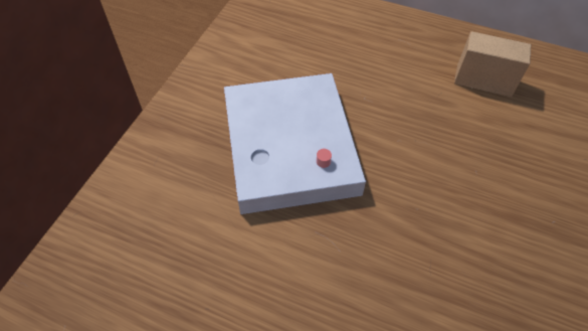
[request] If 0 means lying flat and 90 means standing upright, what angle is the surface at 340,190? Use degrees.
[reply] 89 degrees
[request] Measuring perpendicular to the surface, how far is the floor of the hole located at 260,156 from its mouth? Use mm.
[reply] 4 mm
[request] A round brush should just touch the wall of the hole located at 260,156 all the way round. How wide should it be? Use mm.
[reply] 18 mm
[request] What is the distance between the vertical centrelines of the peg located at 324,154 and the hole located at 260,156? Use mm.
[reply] 61 mm
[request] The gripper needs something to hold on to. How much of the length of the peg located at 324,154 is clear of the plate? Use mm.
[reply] 12 mm
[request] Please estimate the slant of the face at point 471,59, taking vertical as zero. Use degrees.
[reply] 0 degrees
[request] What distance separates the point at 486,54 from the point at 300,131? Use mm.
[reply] 216 mm
